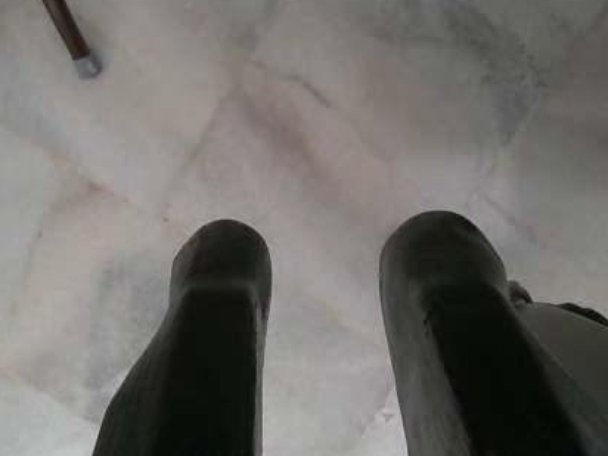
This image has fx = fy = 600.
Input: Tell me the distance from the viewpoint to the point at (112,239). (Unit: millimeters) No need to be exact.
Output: About 638 millimeters
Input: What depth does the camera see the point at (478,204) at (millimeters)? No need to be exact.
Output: About 599 millimeters
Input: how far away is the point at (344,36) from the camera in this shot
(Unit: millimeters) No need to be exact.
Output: About 600 millimeters
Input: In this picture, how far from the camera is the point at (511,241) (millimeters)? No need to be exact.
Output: About 599 millimeters
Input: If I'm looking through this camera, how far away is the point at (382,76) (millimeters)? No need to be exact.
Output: About 598 millimeters
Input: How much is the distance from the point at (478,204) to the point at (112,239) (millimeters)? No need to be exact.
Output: About 384 millimeters
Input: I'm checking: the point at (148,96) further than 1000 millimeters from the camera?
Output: No
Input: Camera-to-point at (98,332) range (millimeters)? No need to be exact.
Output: About 647 millimeters
